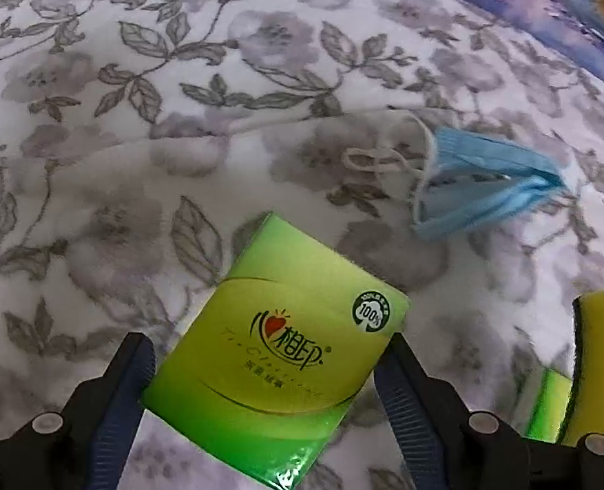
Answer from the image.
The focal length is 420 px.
> Please tell me whether point (578, 45) or point (600, 306) is farther from the camera.
point (578, 45)
> In this picture, how far from the camera is point (453, 194), in meters? Roughly is fine.
approximately 0.22 metres
> Is point (359, 341) set back farther from the camera than point (386, 160)?
no
> Calculate the distance from point (14, 140) to point (578, 45). I need it in meters. Roughly is fine.
approximately 0.51 metres
> I'd like the distance from the camera to point (14, 140). I need it in meters. Roughly is fine.
approximately 0.22 metres
> Point (257, 171) — depth, in meters? Roughly is fine.
approximately 0.24 metres
